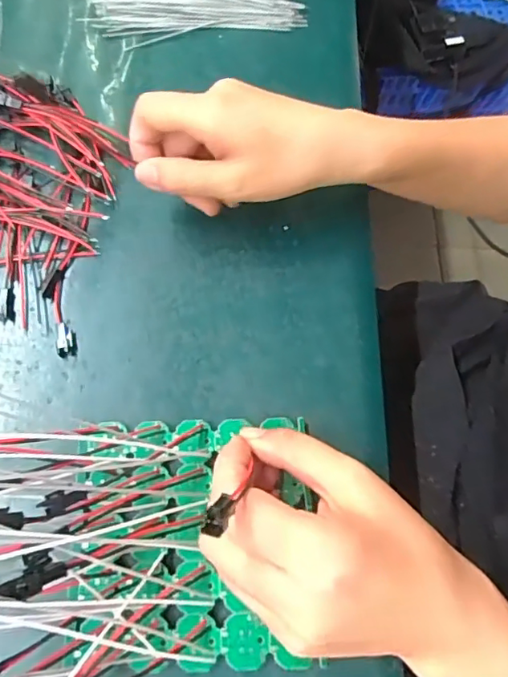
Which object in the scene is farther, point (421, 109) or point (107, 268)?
point (421, 109)

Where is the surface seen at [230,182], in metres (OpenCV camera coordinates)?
(-0.013, -0.084, 0.267)

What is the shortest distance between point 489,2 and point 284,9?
0.691 meters

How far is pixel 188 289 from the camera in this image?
1.037 ft

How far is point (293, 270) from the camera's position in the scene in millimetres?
323

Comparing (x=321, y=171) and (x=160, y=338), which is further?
(x=160, y=338)

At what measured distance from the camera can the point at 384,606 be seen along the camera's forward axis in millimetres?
224

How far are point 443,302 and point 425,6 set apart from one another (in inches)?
23.51

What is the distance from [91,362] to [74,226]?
0.278 ft

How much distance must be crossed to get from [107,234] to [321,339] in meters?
0.148

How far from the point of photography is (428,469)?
0.388 m

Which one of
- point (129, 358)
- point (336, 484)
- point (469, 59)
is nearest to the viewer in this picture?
point (336, 484)

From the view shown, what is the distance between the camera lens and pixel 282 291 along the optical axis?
320 mm

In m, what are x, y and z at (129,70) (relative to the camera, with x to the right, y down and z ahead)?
(-0.090, -0.195, 0.345)

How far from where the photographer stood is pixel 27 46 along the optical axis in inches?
13.74

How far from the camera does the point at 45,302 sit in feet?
0.989

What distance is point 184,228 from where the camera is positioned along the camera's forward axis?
327mm

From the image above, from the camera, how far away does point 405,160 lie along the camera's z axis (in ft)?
0.965

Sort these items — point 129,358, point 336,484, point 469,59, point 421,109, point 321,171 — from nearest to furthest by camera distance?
point 336,484 < point 321,171 < point 129,358 < point 469,59 < point 421,109

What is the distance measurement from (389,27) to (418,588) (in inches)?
32.00

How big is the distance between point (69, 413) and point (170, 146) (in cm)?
16.1

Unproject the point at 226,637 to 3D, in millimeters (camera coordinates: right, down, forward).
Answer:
(-14, 135, 266)
